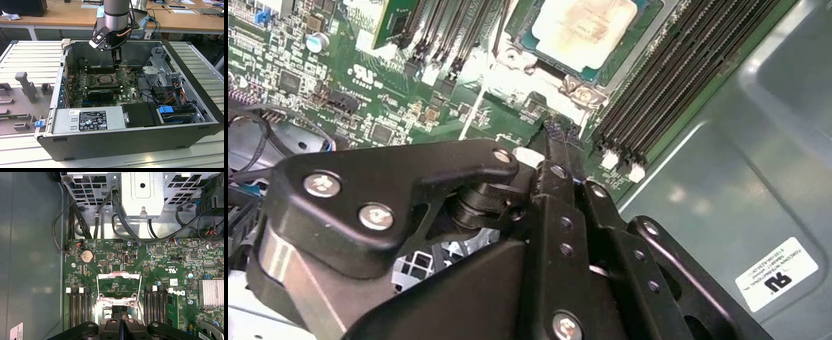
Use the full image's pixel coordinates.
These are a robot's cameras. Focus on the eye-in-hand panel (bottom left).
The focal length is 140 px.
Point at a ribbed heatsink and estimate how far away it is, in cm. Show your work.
Pixel: (211, 293)
Endpoints: (211, 279), (211, 306)
Apparent size = 306 − 279 = 27 px
Physical size ≈ 4.3 cm
Distance from the camera = focal length × physical size / apparent size = 140 × 4.3 / 27 = 22.3 cm
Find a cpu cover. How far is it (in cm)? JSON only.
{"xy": [119, 275], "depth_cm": 22.0}
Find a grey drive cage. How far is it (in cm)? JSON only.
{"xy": [142, 193], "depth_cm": 15.9}
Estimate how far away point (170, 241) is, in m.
0.236
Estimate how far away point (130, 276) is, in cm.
22.8
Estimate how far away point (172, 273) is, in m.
0.232
